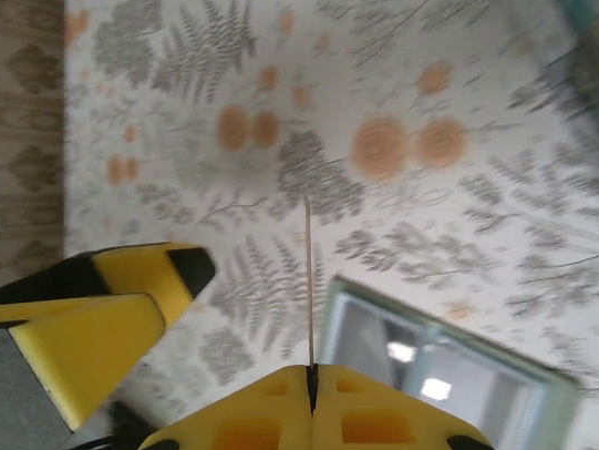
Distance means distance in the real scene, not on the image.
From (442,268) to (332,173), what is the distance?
10.0cm

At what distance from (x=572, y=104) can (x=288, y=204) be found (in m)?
0.196

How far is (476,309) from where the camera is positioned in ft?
0.799

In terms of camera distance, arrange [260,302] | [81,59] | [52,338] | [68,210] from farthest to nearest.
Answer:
[68,210], [81,59], [260,302], [52,338]

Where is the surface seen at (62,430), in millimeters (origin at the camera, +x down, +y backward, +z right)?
(60, -126, -69)

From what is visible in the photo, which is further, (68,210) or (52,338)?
(68,210)

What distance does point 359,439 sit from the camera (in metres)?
0.071

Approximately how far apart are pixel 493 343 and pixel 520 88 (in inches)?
5.44

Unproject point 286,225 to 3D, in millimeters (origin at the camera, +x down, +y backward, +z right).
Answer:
(0, -337, -10)

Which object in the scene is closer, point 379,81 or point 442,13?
point 442,13

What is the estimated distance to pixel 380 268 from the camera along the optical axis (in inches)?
11.19

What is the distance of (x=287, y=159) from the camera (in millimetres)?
331

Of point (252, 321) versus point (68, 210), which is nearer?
point (252, 321)

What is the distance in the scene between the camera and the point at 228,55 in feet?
1.208

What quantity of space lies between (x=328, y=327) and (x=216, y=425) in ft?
0.832

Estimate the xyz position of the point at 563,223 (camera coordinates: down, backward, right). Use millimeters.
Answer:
(-1, -212, 132)

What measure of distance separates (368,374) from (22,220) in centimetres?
58.1

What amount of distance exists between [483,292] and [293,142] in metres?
0.170

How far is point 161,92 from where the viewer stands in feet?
1.443

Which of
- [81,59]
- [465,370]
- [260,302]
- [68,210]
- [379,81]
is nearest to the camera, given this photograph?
[465,370]

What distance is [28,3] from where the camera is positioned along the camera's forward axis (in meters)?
0.600

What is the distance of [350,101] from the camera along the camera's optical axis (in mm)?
291

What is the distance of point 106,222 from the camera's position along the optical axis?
0.536 m
